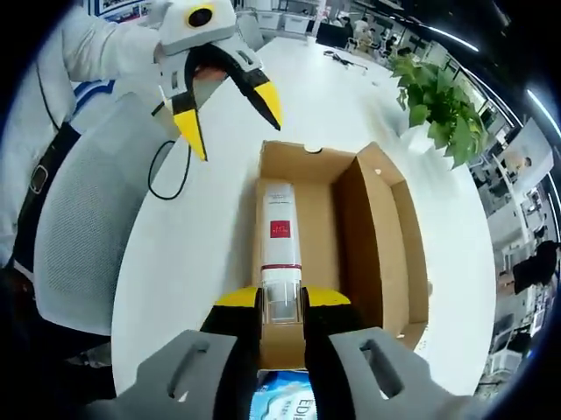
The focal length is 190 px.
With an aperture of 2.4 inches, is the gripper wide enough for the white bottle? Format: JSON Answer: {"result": true}
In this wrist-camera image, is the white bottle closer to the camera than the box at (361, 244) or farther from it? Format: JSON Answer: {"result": "closer"}
